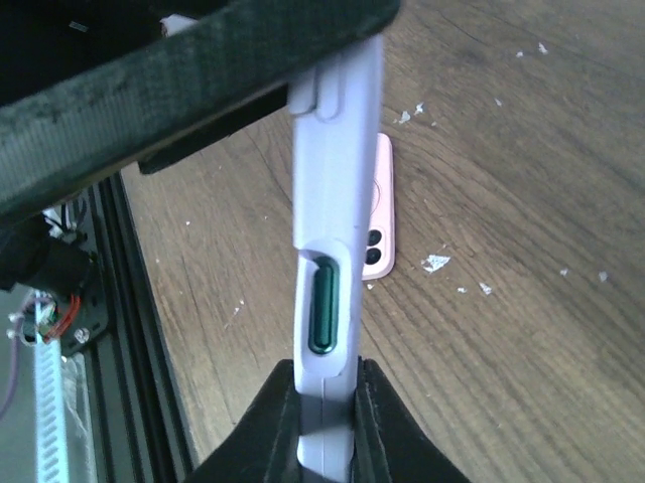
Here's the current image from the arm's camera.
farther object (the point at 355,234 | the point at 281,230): The point at 281,230
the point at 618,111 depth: 31 cm
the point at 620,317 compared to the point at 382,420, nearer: The point at 382,420
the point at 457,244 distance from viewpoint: 32 cm
